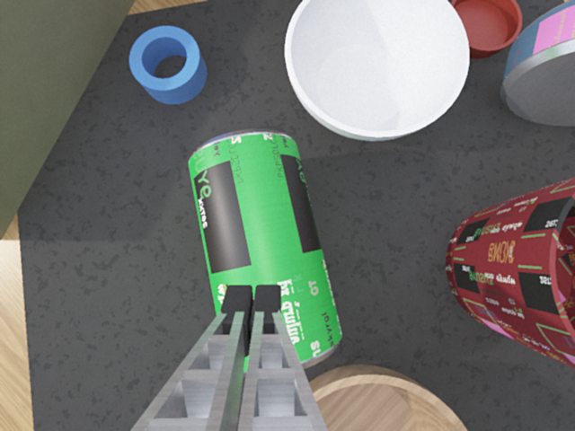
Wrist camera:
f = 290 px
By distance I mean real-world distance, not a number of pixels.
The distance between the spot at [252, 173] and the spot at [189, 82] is 10.7 centimetres.
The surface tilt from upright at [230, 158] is 83 deg.
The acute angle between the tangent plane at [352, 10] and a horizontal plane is 61 deg.
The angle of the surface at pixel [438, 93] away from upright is 24 deg.
